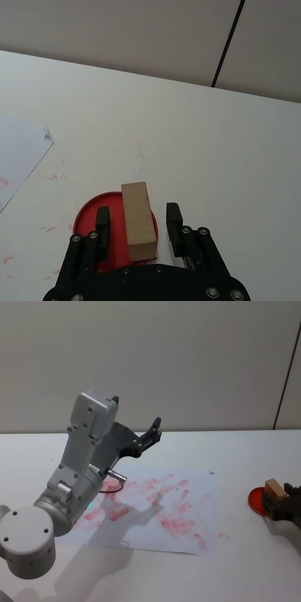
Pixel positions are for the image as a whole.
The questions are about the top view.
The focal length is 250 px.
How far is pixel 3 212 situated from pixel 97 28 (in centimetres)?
24.5

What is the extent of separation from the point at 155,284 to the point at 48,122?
0.699 feet

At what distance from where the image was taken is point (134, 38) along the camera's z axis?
311mm

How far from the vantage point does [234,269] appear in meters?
0.182

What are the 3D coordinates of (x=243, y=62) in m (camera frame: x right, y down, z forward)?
(0.110, -0.105, 0.301)

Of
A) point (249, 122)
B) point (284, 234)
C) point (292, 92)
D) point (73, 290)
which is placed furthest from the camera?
point (292, 92)

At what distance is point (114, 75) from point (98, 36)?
0.179 feet

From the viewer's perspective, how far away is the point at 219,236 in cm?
19.9

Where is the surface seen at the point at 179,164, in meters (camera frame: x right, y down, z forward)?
(0.028, 0.013, 0.241)

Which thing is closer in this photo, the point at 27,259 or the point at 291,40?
the point at 27,259

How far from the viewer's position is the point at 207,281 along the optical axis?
0.105 metres

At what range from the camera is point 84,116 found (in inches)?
10.68

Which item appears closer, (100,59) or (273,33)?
(273,33)

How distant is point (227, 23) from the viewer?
0.273 m

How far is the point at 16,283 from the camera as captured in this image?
161 mm

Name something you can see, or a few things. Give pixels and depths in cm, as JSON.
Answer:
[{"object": "stamp", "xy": [139, 216], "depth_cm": 16.1}]

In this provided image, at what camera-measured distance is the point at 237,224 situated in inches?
8.19

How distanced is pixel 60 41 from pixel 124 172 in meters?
0.229
